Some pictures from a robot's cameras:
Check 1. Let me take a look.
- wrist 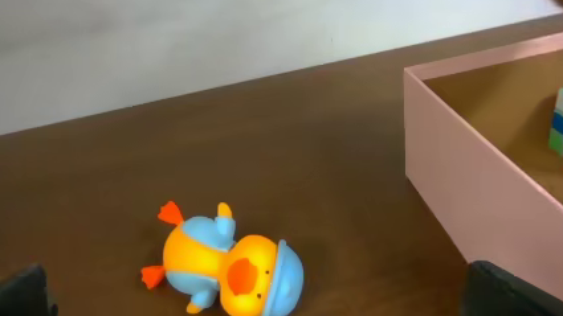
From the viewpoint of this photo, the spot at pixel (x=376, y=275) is 0.300 m away.
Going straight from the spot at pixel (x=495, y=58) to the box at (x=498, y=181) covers 0.146 m.
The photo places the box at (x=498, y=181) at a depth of 0.240 m.
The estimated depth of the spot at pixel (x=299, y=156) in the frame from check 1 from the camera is 0.436 m.
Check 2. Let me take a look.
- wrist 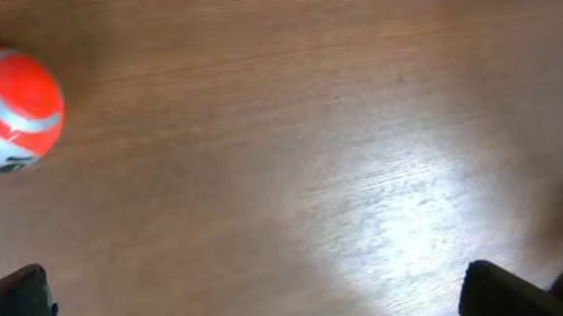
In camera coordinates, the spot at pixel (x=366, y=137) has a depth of 0.300 m.
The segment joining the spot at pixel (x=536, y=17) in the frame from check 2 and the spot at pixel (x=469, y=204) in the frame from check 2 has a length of 0.152 m.
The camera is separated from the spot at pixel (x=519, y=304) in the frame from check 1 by 0.078 m.
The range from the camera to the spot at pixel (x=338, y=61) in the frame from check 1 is 0.620 m.
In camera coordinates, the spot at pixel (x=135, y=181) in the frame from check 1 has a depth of 0.450 m.
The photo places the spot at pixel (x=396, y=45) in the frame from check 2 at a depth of 0.293 m.
